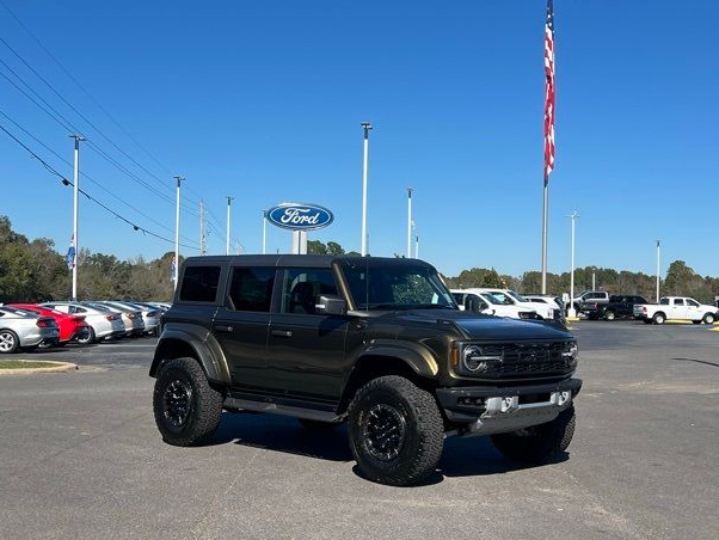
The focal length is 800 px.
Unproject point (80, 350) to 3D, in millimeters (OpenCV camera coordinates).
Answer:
(-8733, 2526, 25106)

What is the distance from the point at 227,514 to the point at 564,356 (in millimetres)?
3470

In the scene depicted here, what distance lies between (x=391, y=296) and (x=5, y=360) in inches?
563

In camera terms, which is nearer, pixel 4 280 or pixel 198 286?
pixel 198 286

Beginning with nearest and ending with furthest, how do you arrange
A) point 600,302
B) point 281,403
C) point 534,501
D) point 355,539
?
point 355,539, point 534,501, point 281,403, point 600,302

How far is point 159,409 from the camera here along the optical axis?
9.33 m

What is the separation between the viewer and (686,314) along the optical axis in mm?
50643

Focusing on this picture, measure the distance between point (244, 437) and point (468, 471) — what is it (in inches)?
122

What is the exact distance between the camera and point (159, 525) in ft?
19.5

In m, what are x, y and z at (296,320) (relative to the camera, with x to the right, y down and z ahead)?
(-0.64, 0.52, 8.23)

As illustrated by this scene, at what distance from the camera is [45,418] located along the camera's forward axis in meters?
11.0

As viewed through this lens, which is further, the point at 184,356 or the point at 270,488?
the point at 184,356

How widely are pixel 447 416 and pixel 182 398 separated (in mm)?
3493

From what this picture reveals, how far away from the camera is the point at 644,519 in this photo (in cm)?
621

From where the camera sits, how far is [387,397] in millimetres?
7182

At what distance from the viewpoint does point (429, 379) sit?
23.1 feet

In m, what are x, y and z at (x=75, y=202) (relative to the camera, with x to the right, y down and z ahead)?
(-16.38, -3.89, 46.25)

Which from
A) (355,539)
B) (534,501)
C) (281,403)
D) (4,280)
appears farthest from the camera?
(4,280)

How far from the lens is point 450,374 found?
6891mm

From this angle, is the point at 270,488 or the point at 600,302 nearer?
the point at 270,488

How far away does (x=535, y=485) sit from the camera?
7.36 meters

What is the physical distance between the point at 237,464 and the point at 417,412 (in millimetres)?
2285

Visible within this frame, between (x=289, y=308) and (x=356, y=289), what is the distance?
33.0 inches
